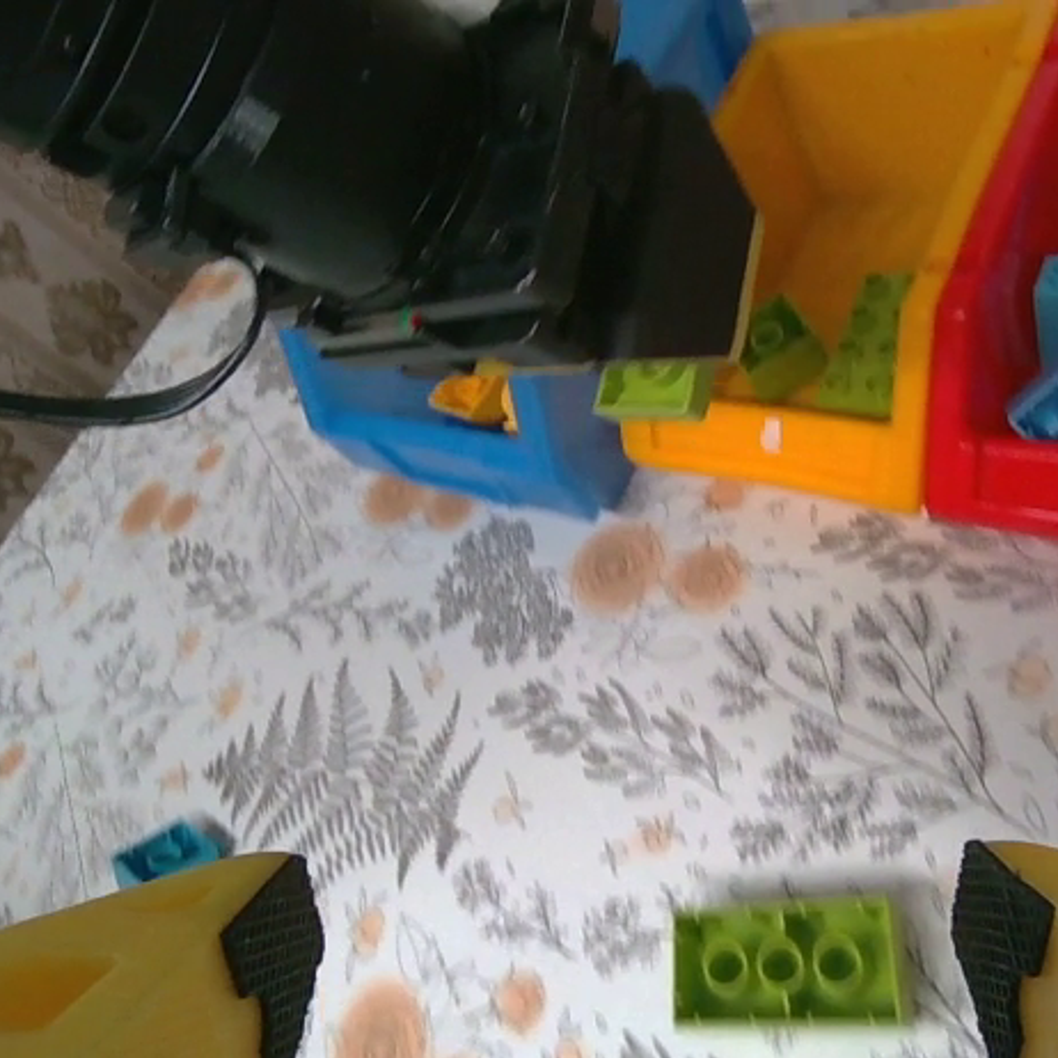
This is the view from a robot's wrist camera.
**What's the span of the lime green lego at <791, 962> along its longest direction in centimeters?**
Probably 6.5 cm.

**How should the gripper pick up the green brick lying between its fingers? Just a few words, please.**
Close gently on its short ends

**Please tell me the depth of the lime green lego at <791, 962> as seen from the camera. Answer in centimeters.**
That's 24.7 cm.

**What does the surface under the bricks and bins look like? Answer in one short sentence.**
It is white with a printed pattern of grey leafy plants and orange flowers.

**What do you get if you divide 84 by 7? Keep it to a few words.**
Twelve

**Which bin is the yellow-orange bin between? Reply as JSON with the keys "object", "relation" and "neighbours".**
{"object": "yellow-orange bin", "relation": "between", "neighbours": ["blue bin", "red bin"]}

